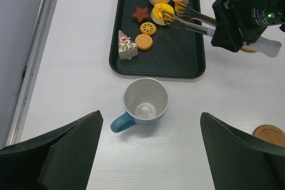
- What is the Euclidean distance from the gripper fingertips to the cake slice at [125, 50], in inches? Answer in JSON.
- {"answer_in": 12.0}
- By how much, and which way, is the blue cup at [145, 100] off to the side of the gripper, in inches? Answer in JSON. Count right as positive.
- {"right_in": -0.9}
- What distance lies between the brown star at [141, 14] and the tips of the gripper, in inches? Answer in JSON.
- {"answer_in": 16.6}
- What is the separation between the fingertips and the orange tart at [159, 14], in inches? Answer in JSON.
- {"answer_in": 16.0}
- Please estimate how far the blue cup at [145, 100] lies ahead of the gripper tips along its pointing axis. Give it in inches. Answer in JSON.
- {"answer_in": 6.0}
